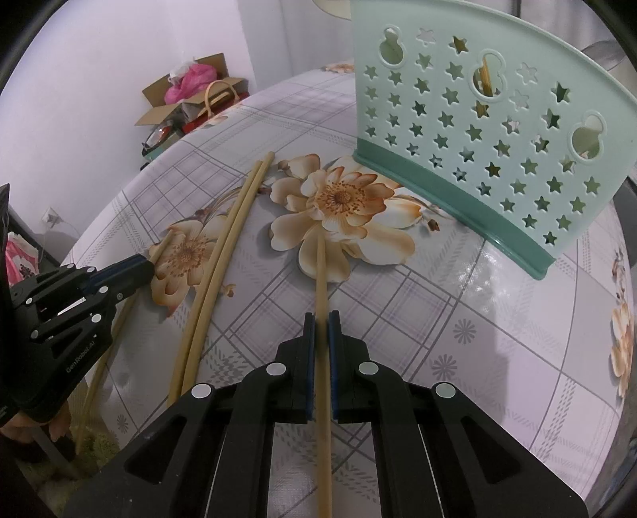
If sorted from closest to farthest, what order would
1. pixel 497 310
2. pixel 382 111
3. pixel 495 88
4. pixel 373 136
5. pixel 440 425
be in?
1. pixel 440 425
2. pixel 495 88
3. pixel 497 310
4. pixel 382 111
5. pixel 373 136

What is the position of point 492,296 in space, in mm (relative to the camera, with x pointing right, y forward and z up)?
(106, 125, -22)

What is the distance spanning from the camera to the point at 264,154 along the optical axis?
0.213 metres

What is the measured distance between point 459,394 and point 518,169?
0.120 meters

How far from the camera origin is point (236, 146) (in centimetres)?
22.6

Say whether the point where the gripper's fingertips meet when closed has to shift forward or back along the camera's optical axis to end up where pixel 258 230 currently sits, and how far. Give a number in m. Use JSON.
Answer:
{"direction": "forward", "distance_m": 0.036}

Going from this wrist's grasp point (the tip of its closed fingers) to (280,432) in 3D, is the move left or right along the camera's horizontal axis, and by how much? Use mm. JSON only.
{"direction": "left", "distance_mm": 23}

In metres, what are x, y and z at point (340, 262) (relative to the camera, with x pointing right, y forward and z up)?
(0.010, 0.145, -0.001)

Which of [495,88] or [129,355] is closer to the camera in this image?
[495,88]

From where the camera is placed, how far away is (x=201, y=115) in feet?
2.747

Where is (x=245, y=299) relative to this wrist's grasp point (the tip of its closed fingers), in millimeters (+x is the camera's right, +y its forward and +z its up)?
(-47, 11, 13)

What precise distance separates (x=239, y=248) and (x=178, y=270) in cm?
5.1

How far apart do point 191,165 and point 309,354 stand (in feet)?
0.775

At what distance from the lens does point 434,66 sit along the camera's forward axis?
0.090 metres

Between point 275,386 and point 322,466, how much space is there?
6.5 cm

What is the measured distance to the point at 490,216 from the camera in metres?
0.132

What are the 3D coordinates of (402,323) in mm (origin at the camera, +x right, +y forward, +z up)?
(43, 124, -34)

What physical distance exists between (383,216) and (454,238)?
52mm

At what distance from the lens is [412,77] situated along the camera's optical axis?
10.5 centimetres

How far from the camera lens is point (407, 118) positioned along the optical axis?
0.431ft

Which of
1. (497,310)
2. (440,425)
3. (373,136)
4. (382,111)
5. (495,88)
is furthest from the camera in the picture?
(373,136)

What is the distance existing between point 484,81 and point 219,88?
3.657 ft

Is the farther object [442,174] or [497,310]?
[442,174]

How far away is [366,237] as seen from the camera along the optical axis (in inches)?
6.02

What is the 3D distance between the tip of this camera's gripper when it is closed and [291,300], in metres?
0.025

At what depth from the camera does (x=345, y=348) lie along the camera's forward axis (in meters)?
0.090

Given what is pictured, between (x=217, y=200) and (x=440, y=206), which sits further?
(x=217, y=200)
